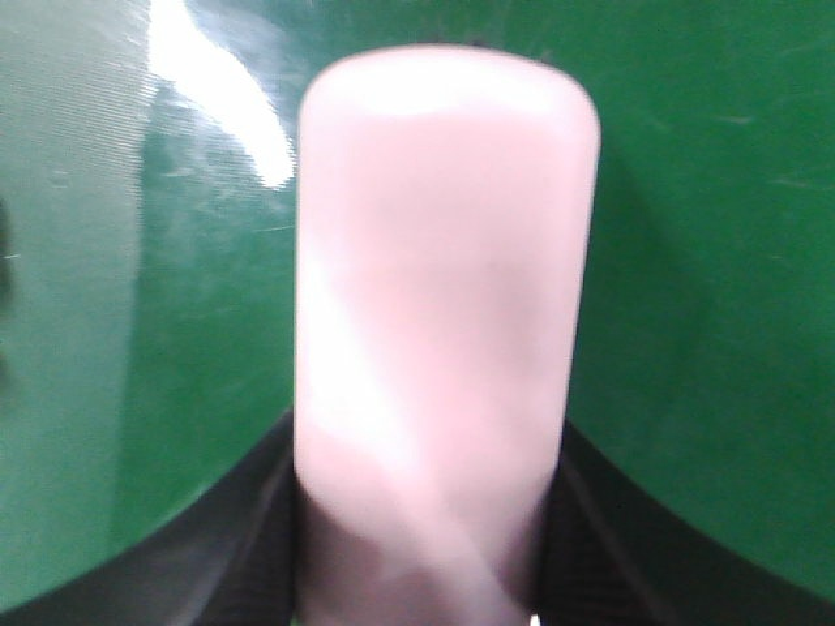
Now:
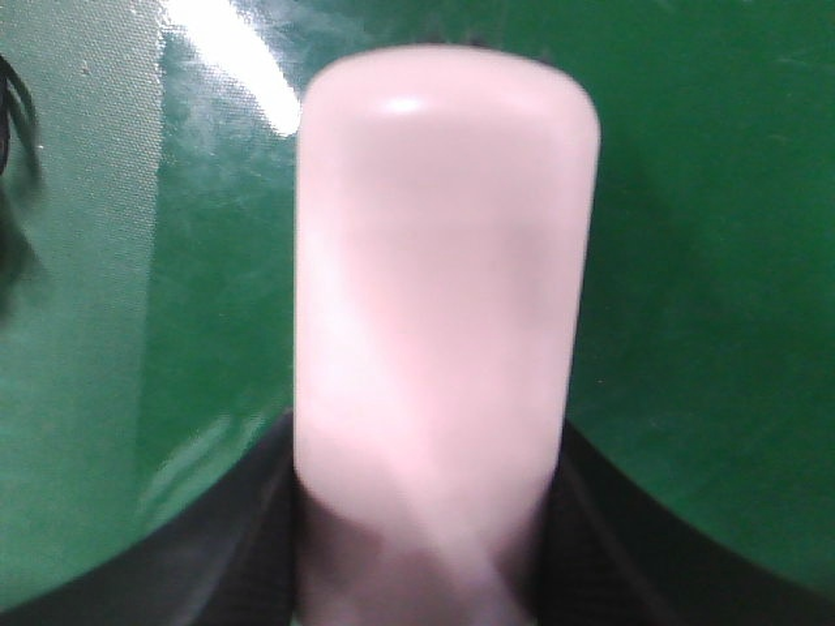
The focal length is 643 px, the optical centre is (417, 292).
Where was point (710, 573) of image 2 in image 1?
on the gripper
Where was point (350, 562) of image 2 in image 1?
moved
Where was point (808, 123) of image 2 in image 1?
[804, 240]
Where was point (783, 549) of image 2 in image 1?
out of view
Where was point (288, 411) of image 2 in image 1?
on the gripper
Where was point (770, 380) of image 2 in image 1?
[772, 498]
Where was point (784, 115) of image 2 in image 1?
[780, 232]
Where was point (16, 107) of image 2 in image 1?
out of view
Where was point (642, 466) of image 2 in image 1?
hidden
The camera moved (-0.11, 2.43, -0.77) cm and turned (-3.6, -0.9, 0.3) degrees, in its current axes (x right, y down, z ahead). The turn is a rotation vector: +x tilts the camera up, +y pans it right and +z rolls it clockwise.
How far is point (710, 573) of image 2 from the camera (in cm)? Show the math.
Match in image 1: it moves with the camera, so can't triangulate
Depth ≈ 6.7 cm
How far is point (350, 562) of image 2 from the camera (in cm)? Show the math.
Match in image 1: it moved, so can't triangulate
Depth ≈ 9.7 cm
